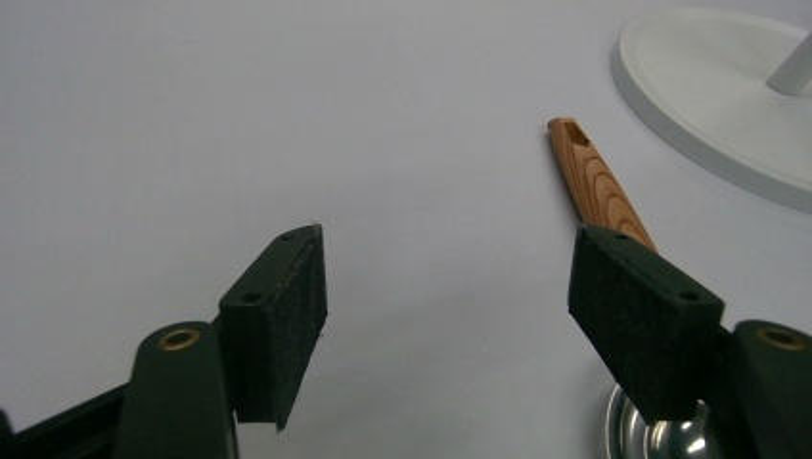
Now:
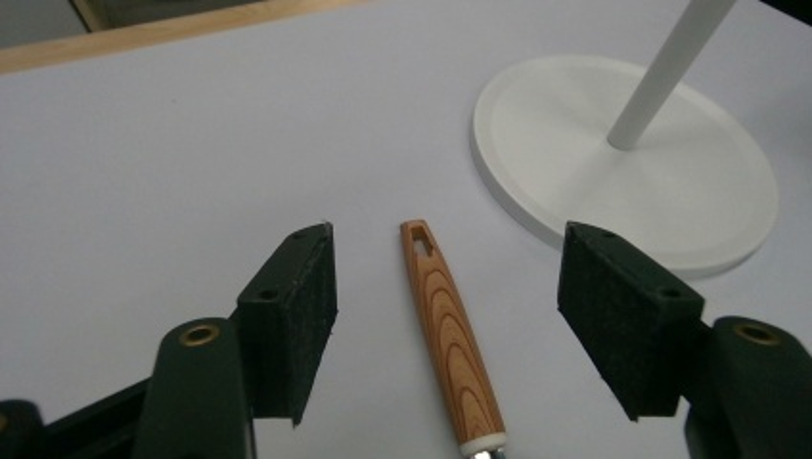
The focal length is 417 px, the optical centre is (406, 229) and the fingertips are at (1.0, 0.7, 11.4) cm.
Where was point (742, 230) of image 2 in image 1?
out of view
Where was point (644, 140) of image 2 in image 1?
[811, 89]
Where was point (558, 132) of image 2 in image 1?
[711, 72]
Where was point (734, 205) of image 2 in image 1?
out of view
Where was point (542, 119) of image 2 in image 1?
[693, 59]
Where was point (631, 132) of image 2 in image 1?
[794, 81]
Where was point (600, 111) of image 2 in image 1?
[756, 60]
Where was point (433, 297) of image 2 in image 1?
[596, 179]
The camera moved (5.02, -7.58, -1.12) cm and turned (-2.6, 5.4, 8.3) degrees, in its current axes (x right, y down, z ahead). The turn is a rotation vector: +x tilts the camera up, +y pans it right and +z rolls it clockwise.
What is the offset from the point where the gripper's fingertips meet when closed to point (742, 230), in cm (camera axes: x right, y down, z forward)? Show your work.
Same point in image 1: out of view, so can't triangulate
Depth by eye ≈ 26.0 cm
Right of the camera ≈ 21.2 cm
Down from the camera ≈ 0.0 cm
Offset = (right, down, depth) - fingertips = (21.2, 0.0, 26.0) - (1.0, 0.7, 11.4) = (20.2, -0.7, 14.6) cm
Is that point where the fingertips would close? no
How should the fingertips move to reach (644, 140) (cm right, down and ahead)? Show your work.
Same point in image 1: (811, 89)
Lens distortion: small
With the camera's turn undone = (811, 89) rotated by (2.6, -5.4, -8.3) degrees = (724, 28)
Shift in y = 28 - 140 = -112 px
Pixels from centre = 28 - 229 = -201 px
Depth = (focal length · move down - pixels from centre · move ahead) / shift = (417 · (-7.58) - (-201) · (-1.12)) / (-112) = (-3160.86 - 225.12) / (-112) = -3385.98 / (-112) = 30.2 cm
Right of the camera ≈ 17.4 cm
Down from the camera ≈ -6.5 cm
Offset = (right, down, depth) - fingertips = (17.4, -6.5, 30.2) - (1.0, 0.7, 11.4) = (16.4, -7.2, 18.8) cm
Is that point where the fingertips would close? no
